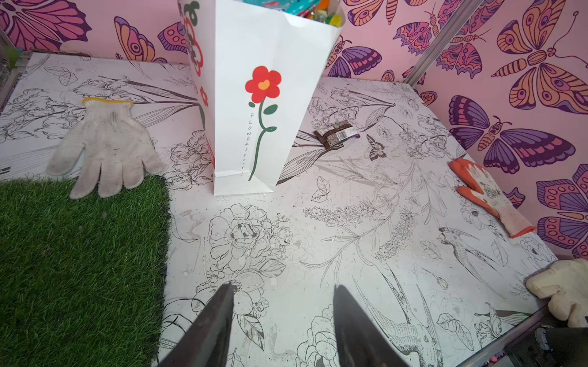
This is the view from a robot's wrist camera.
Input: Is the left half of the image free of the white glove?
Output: No.
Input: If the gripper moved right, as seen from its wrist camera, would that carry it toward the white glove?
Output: No.
